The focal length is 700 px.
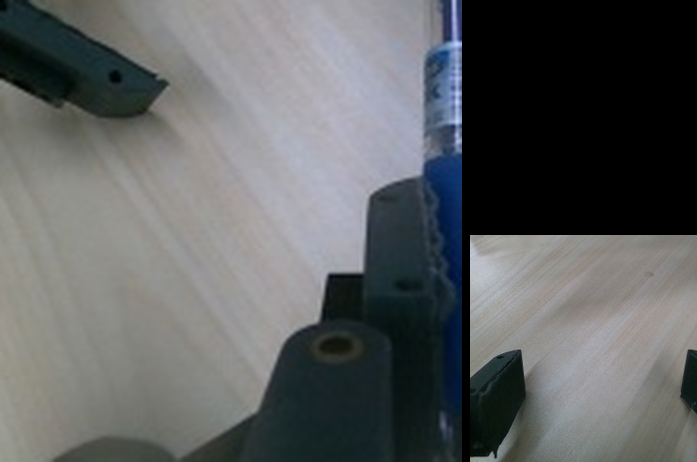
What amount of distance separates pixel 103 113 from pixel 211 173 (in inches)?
1.26

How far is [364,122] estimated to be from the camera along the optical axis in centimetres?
16.6

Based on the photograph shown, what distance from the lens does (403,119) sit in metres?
0.16

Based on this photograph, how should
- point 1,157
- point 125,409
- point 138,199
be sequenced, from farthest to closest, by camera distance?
1. point 1,157
2. point 138,199
3. point 125,409

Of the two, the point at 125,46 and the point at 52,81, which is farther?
the point at 125,46

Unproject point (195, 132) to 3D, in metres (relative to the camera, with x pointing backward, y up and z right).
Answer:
(-0.182, 0.025, -0.008)

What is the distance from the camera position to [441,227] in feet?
0.28

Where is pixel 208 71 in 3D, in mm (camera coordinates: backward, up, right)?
(-189, 42, -5)

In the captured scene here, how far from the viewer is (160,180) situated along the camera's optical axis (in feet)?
0.59

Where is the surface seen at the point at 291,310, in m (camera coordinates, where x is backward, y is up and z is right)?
(-0.154, -0.017, 0.014)

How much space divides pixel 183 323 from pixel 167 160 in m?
0.04

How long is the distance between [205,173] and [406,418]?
4.39 inches

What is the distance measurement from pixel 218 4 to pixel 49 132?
0.187ft

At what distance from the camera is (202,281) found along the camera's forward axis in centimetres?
16.5

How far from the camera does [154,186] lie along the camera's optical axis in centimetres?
18.0

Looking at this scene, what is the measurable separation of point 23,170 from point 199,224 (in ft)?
0.17

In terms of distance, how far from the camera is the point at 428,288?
0.228 ft

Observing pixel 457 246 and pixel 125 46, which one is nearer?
pixel 457 246

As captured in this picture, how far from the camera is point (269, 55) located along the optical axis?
0.606 ft

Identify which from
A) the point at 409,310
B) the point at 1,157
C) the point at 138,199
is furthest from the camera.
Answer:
the point at 1,157

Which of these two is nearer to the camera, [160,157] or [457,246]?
[457,246]

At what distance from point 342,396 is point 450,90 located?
0.05m

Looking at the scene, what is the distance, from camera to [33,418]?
166 mm
